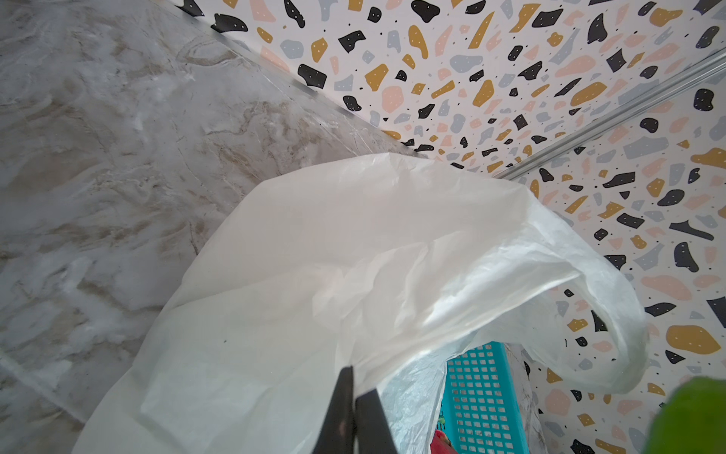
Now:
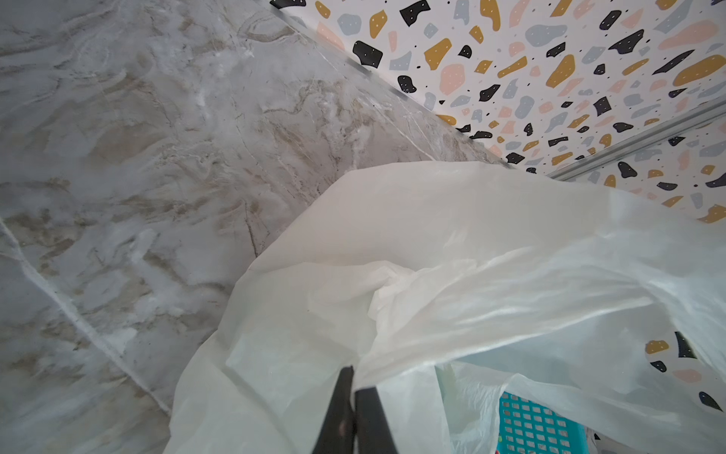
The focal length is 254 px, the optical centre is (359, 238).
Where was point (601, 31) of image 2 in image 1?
[510, 61]
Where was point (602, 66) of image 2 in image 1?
[515, 89]
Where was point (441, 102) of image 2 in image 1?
[385, 119]
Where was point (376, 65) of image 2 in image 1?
[321, 86]
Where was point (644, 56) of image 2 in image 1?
[545, 82]
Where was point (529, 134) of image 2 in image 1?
[465, 146]
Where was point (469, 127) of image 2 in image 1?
[412, 141]
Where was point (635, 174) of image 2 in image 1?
[552, 178]
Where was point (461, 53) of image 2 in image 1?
[397, 77]
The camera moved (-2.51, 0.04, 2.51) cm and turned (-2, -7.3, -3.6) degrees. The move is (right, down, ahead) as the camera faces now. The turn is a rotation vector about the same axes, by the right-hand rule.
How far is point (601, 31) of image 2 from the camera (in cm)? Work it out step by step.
Match in image 1: (510, 61)
Lens distortion: small, but non-square pixels can throw off triangulation
Depth by eye ≈ 42.9 cm
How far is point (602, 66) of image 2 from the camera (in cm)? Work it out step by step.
Match in image 1: (515, 89)
Lens distortion: small, but non-square pixels can throw off triangulation
Depth by eye ≈ 48.0 cm
